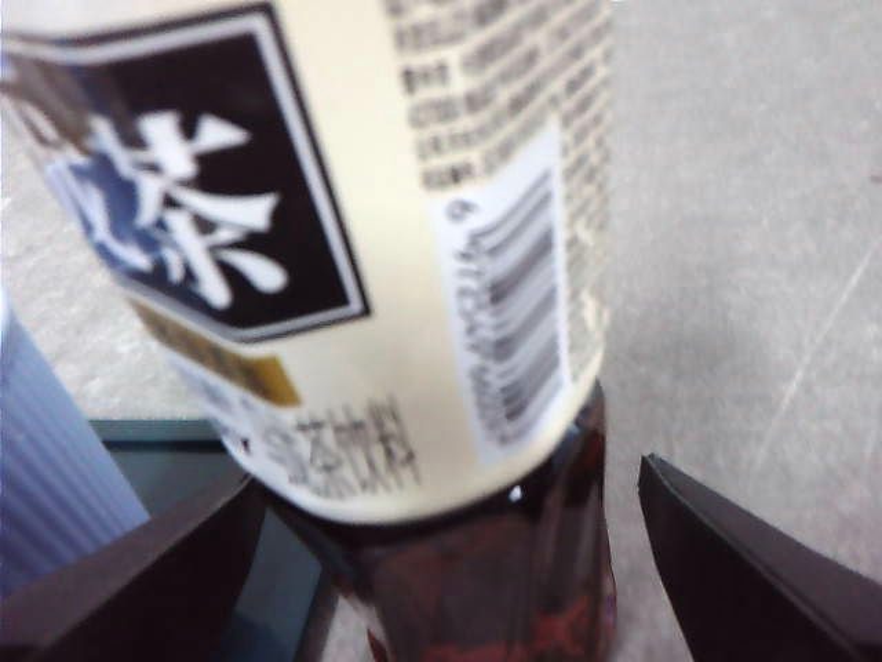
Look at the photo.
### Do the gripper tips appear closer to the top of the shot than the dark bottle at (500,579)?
yes

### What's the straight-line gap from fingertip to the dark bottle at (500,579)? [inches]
1.4 inches

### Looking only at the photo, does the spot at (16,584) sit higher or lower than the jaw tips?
lower

